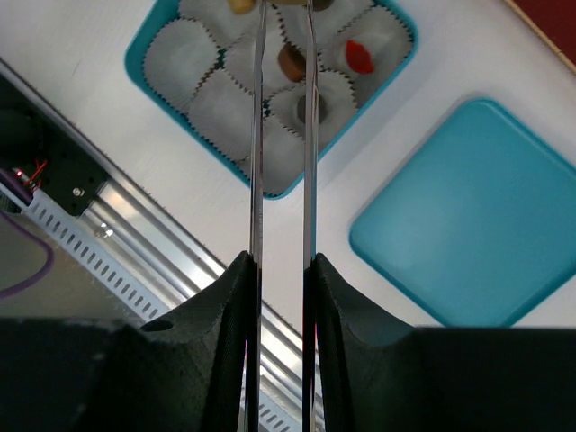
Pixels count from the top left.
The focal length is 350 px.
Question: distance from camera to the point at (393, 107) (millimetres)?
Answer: Depth: 321mm.

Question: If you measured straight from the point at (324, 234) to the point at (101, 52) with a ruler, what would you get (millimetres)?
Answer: Just about 293mm.

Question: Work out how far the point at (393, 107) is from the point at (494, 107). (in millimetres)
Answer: Somewhere around 85mm.

